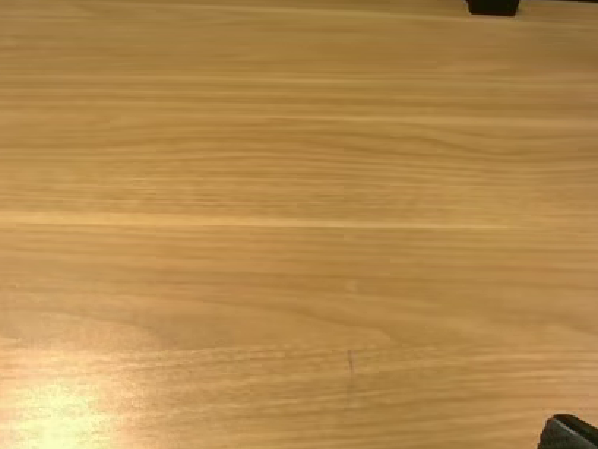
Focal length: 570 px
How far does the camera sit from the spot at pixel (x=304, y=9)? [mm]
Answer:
533
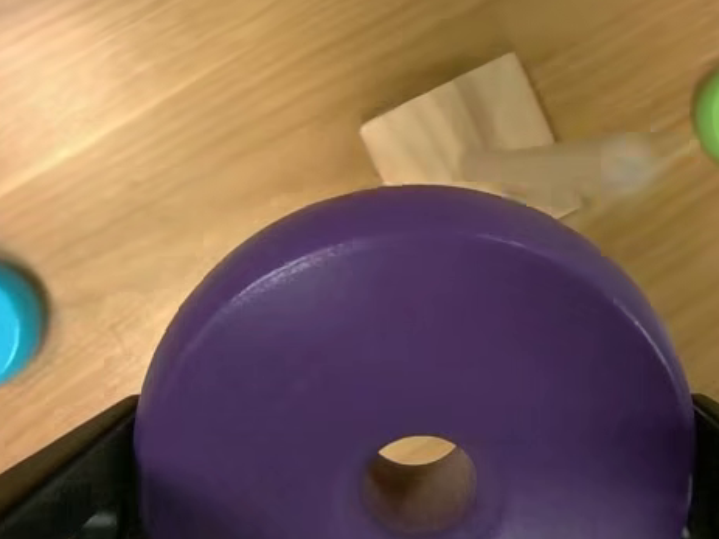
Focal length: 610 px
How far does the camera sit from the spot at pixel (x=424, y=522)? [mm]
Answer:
86
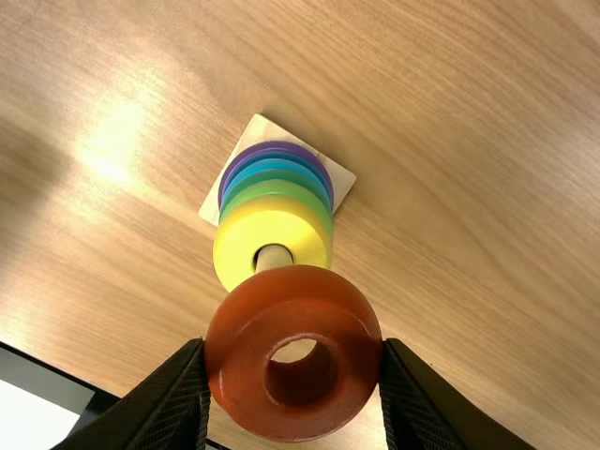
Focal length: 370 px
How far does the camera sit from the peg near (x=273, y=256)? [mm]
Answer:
136
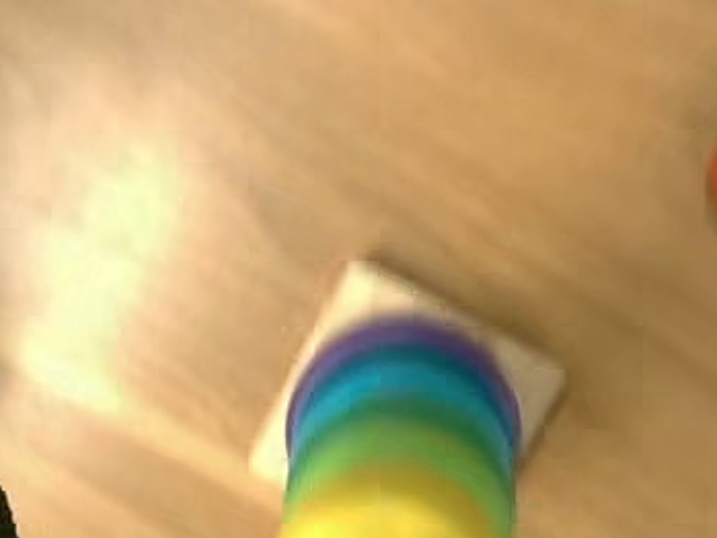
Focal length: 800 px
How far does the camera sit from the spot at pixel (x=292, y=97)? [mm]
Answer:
290
